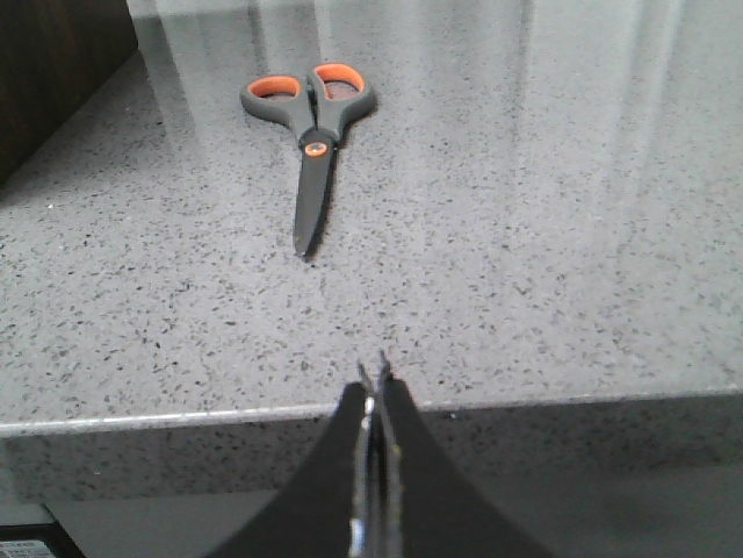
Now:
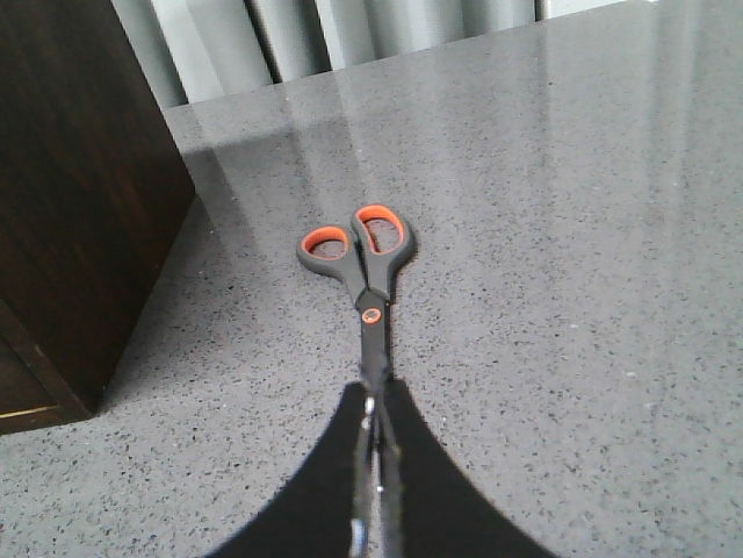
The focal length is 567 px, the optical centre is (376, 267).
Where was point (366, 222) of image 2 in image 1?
[324, 80]
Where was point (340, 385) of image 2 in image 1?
[269, 209]
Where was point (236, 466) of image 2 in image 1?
[129, 270]
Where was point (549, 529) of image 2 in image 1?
[490, 340]
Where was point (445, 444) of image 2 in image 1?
[381, 264]
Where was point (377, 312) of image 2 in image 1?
[324, 146]
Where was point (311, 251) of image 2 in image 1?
[257, 95]
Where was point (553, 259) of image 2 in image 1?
[524, 124]
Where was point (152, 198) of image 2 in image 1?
[81, 20]
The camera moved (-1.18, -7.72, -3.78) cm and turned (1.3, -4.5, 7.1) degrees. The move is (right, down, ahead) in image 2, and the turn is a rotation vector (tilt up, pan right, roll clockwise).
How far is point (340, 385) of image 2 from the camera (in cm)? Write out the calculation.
In image 1: (269, 209)
Lens distortion: small
Corrected for the turn = (269, 209) rotated by (-1.3, 4.5, -7.1) degrees = (309, 233)
Parallax in y = 233 − 385 = -152 px
Pixels from centre = 233 − 267 = -34 px
Depth = (focal length × move down − pixels from centre × move ahead) ÷ parallax = (567 × (-7.72) − (-34) × (-3.78)) ÷ (-152) = (-4377.24 − 128.52) ÷ (-152) = -4505.76 ÷ (-152) = 29.6 cm
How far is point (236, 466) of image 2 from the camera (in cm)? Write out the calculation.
In image 1: (129, 270)
Lens distortion: small
Corrected for the turn = (129, 270) rotated by (-1.3, 4.5, -7.1) degrees = (183, 309)
Parallax in y = 309 − 466 = -157 px
Pixels from centre = 309 − 267 = 42 px
Depth = (focal length × move down − pixels from centre × move ahead) ÷ parallax = (567 × (-7.72) − 42 × (-3.78)) ÷ (-157) = (-4377.24 − (-158.76)) ÷ (-157) = -4218.48 ÷ (-157) = 26.9 cm
